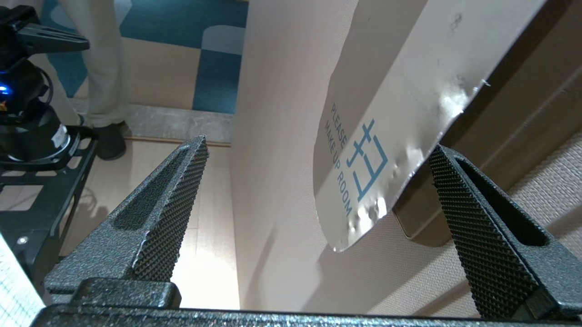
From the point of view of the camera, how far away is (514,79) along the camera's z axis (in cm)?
10.4

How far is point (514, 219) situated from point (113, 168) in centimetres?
130.0

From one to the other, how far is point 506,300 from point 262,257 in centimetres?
55.3

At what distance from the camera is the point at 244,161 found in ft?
2.813

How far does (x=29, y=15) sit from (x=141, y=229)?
0.512m

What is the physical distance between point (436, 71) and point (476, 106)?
0.174 ft

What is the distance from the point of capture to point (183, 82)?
158.7cm

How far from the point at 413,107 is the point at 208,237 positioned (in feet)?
3.362

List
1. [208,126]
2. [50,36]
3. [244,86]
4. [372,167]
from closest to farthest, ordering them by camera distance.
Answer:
[372,167], [50,36], [244,86], [208,126]

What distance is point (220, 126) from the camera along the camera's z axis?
4.549 ft

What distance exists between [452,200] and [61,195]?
55.7 cm

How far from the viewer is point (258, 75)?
2.287 ft

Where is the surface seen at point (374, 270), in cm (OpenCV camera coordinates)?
(5.9, 7.8, 21.2)

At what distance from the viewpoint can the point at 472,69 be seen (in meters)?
0.069

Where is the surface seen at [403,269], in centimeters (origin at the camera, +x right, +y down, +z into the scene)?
(6.9, 6.7, 18.3)

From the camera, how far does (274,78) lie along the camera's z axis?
0.537 meters

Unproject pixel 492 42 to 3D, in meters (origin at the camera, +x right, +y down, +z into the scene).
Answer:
(0.044, -0.027, 0.064)

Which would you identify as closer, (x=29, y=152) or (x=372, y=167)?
(x=372, y=167)

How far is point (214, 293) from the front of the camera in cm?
89.9

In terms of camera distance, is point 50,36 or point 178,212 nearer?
point 178,212

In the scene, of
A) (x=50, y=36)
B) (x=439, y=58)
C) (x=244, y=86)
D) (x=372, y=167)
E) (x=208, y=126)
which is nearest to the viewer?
(x=439, y=58)

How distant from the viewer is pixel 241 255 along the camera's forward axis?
2.889 feet
